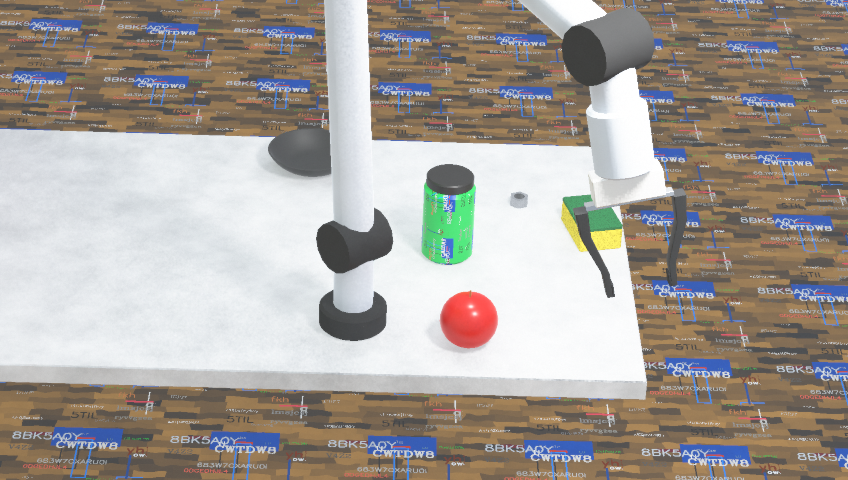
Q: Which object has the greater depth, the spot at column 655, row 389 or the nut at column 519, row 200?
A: The spot at column 655, row 389 is deeper.
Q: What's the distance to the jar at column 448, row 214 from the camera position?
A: 10.7 feet or so.
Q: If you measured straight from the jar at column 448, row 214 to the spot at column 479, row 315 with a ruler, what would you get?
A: I get 0.7 feet.
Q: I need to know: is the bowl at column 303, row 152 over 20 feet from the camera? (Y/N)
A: N.
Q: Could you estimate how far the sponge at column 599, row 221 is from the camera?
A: About 11.1 feet.
